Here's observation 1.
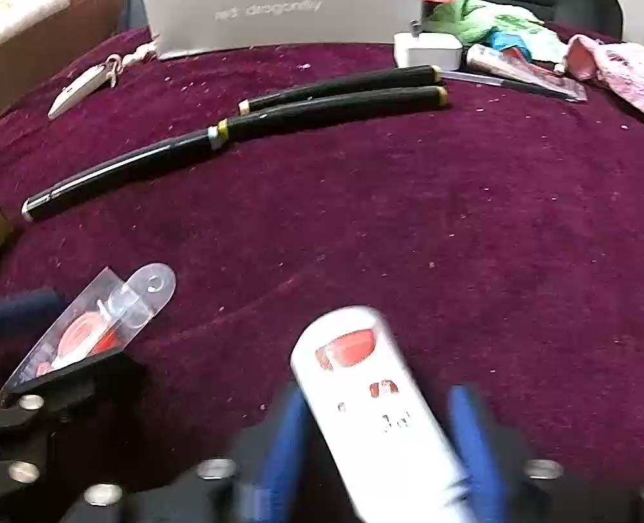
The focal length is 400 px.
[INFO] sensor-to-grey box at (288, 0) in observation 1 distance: 31 cm.
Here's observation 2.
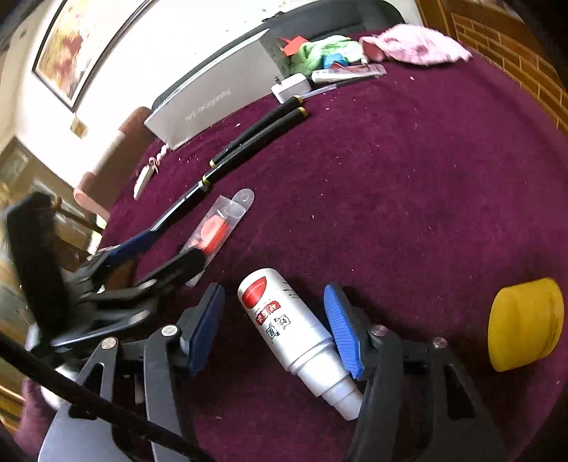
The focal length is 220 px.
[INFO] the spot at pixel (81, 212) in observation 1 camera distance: 21 cm.
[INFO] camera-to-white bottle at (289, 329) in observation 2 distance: 10 cm.
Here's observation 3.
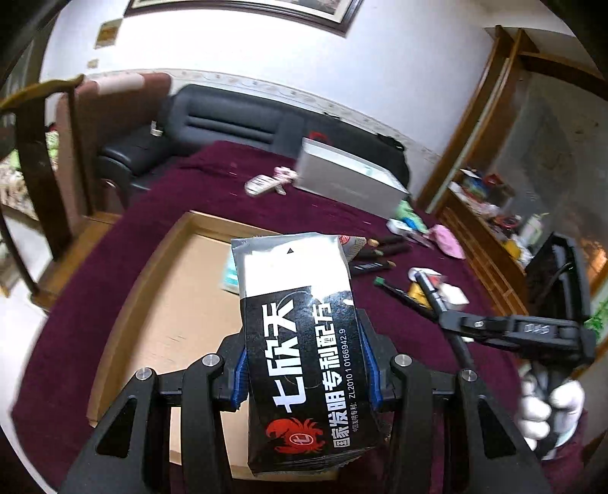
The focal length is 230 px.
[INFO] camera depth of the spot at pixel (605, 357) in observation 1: 12 cm.
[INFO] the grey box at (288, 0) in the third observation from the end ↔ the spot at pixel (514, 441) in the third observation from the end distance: 38 cm.
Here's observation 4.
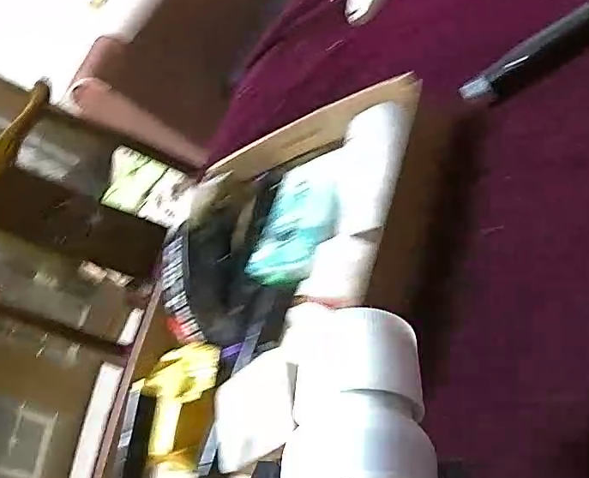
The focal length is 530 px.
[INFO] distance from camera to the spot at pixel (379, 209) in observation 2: 13 cm.
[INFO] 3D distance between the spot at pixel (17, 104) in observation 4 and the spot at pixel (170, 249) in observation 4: 321 cm.
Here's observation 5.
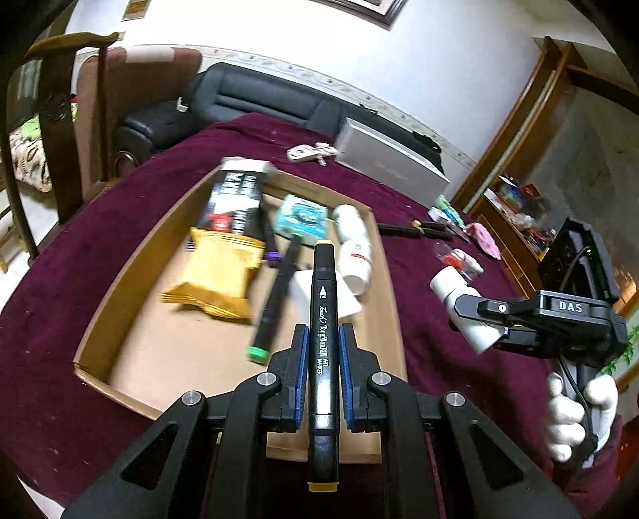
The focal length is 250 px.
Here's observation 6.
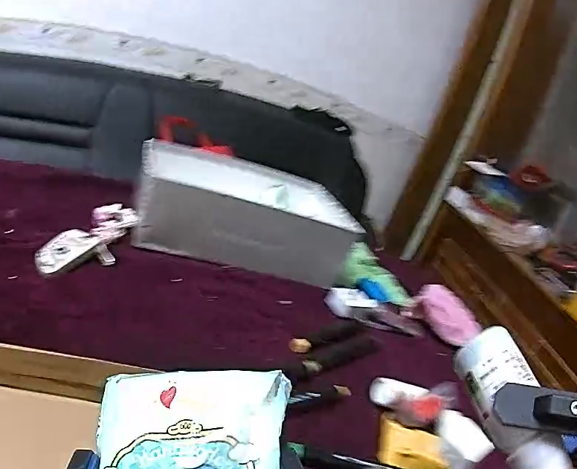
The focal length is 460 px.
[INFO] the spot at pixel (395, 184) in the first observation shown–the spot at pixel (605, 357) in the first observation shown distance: 12 cm.
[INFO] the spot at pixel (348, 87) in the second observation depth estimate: 22 cm.
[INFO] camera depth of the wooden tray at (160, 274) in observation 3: 24 cm.
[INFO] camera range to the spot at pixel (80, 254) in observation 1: 19 cm.
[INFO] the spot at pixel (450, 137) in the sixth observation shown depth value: 179 cm.
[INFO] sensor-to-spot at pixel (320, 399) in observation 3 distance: 7 cm.
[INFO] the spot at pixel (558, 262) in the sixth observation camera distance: 119 cm.
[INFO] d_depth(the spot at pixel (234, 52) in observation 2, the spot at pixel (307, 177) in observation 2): 6 cm.
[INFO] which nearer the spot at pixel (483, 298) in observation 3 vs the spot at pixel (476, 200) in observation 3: The spot at pixel (483, 298) in observation 3.
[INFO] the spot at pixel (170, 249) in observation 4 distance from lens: 34 cm.
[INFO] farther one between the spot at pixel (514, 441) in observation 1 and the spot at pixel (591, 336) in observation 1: The spot at pixel (591, 336) in observation 1.
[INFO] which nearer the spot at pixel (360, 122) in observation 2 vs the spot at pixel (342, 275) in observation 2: The spot at pixel (342, 275) in observation 2.
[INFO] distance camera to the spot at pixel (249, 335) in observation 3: 8 cm.
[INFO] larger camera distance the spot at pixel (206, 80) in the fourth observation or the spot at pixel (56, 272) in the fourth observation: The spot at pixel (56, 272) in the fourth observation.
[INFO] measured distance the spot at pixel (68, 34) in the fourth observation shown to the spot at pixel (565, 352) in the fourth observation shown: 298 cm.
